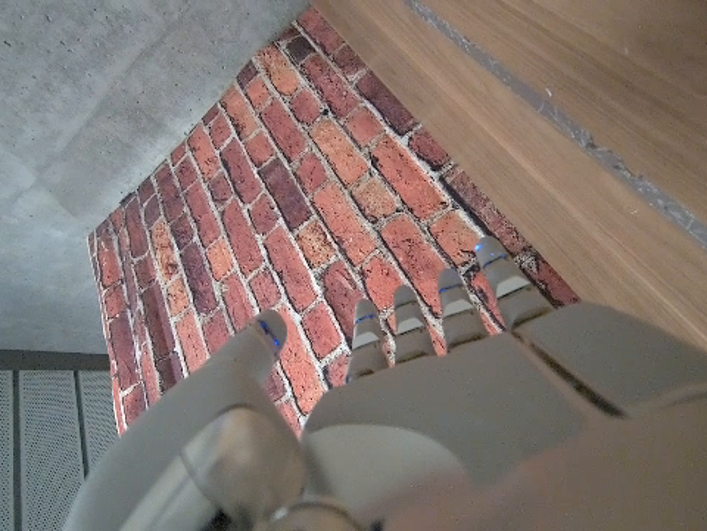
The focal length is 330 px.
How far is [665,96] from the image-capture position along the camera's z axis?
0.578 feet

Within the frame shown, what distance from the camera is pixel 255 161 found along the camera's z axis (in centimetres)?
78.9

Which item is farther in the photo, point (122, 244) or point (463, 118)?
point (122, 244)

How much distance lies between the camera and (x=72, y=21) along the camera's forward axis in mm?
708

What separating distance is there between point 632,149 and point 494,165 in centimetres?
22.9

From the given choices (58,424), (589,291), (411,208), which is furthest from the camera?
(58,424)

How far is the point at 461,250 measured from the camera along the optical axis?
0.538 m

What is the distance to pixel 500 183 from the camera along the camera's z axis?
0.458 meters

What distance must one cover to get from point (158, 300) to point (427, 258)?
0.659m

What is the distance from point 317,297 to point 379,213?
186 millimetres

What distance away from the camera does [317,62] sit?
2.610ft

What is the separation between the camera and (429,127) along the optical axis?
1.951ft

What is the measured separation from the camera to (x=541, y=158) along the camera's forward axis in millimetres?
323

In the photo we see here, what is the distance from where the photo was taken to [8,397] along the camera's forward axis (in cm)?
113.2

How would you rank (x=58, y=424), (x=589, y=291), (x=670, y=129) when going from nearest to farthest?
(x=670, y=129) → (x=589, y=291) → (x=58, y=424)

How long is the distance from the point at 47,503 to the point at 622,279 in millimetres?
1618

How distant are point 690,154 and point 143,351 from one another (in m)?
0.934

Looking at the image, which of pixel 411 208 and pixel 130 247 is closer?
pixel 411 208

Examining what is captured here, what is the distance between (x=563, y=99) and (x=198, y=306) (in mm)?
733

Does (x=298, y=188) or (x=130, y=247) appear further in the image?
(x=130, y=247)

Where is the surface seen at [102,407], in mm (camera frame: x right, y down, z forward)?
(-1079, 561, 1374)

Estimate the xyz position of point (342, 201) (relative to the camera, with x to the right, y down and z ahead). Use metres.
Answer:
(-0.023, -0.117, 0.657)

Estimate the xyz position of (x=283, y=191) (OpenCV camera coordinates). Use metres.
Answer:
(-0.156, -0.151, 0.726)
